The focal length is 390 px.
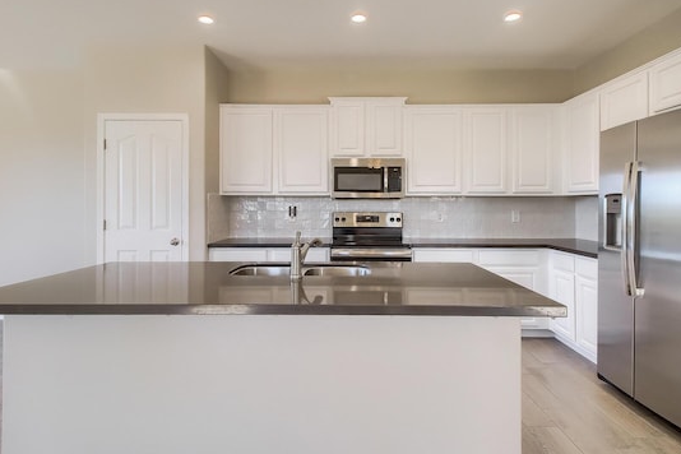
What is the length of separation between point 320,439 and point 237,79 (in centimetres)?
382

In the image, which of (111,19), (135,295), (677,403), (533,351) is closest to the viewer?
(135,295)

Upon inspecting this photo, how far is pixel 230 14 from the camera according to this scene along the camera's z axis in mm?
3004

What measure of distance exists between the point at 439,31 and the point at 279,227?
97.8 inches

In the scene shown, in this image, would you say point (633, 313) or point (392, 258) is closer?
point (633, 313)

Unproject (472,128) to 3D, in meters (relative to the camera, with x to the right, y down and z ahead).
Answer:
(1.35, -1.02, 4.13)

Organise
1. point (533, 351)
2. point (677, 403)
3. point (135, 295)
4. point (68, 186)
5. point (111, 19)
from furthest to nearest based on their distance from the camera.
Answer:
point (68, 186)
point (533, 351)
point (111, 19)
point (677, 403)
point (135, 295)

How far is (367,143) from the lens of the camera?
13.4 feet

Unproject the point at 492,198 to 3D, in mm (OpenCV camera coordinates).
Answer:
(1668, -320, 4446)

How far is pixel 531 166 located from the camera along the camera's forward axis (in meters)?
4.15

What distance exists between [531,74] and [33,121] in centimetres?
562

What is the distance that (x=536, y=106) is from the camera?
4.13m

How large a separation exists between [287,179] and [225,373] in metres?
2.72

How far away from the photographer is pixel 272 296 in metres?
1.49

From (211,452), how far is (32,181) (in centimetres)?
435

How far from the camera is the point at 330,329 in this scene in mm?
1599

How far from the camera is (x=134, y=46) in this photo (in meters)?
3.48

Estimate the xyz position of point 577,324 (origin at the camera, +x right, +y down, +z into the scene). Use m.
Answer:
(1.98, 0.82, 3.47)

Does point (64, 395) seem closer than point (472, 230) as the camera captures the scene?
Yes

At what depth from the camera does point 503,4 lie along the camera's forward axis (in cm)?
295

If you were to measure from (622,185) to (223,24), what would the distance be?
10.3 feet

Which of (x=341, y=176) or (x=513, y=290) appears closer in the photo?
(x=513, y=290)

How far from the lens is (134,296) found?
1.44 meters
